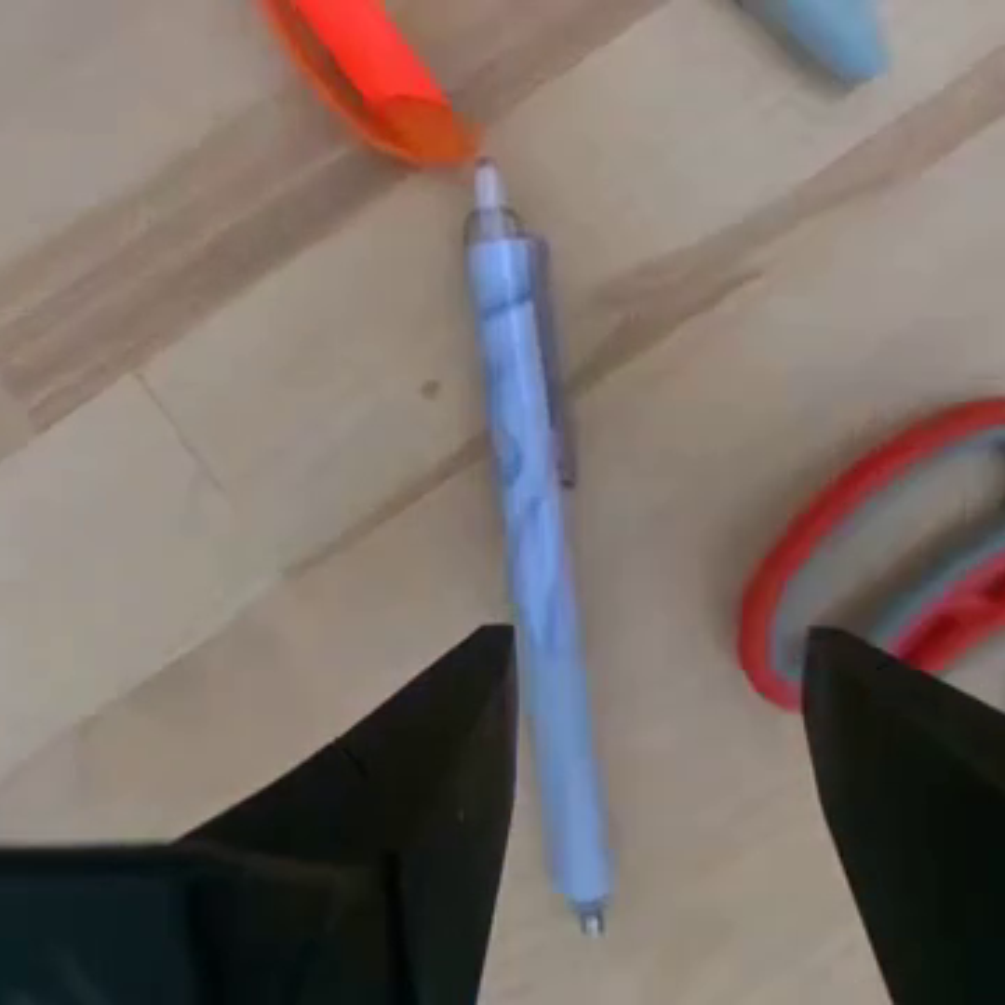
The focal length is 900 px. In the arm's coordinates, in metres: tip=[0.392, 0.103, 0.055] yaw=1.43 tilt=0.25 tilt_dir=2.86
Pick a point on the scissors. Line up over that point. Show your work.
Scissors: at (984, 545)
Going straight down, the gripper lands at: (611, 567)
Offset right in the image ≈ 0.068 m
Offset up in the image ≈ 0.005 m
Image right, in the arm's axes = (cos(yaw), sin(yaw)) = (cos(1.43), sin(1.43)) = (0.140, 0.990)
Image up, in the arm's axes = (-sin(yaw), cos(yaw)) = (-0.990, 0.140)
Move = offset right · image right + offset up · image up = 0.068 · (0.140, 0.990) + 0.005 · (-0.990, 0.140) = (0.005, 0.068) m
Goal = tip + move = (0.392, 0.103) + (0.005, 0.068) = (0.397, 0.171) m
Length of the move = √(0.005² + 0.068²) = 0.068 m
Lined up to begin with (within 0.02 m)? 0.068 ≥ 0.02, so no
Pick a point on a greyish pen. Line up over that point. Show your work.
Greyish pen: at (531, 503)
Going straight down, the gripper lands at: (611, 567)
Offset right in the image ≈ -0.015 m
Offset up in the image ≈ 0.012 m
Image right, in the arm's axes = (cos(yaw), sin(yaw)) = (cos(1.43), sin(1.43)) = (0.140, 0.990)
Image up, in the arm's axes = (-sin(yaw), cos(yaw)) = (-0.990, 0.140)
Move = offset right · image right + offset up · image up = -0.015 · (0.140, 0.990) + 0.012 · (-0.990, 0.140) = (-0.014, -0.013) m
Goal = tip + move = (0.392, 0.103) + (-0.014, -0.013) = (0.378, 0.090) m
Length of the move = √((-0.014)² + (-0.013)²) = 0.019 m
Lined up to begin with (within 0.02 m)? 0.019 < 0.02, so yes
